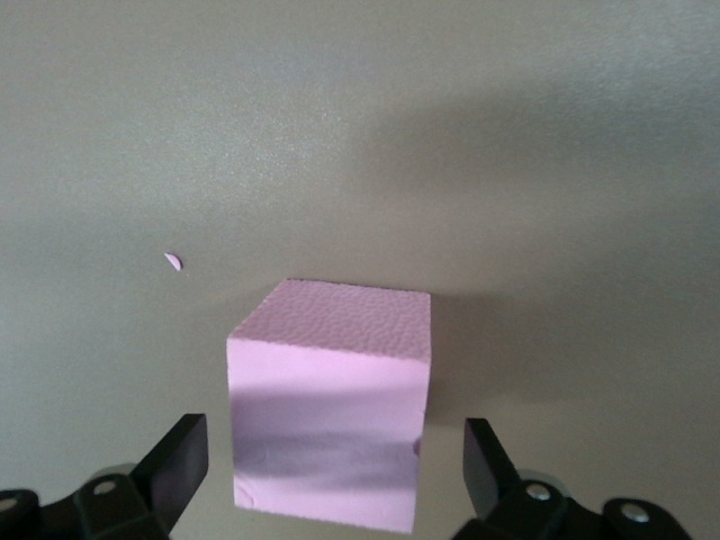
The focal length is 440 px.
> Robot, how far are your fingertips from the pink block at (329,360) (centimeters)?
5.5
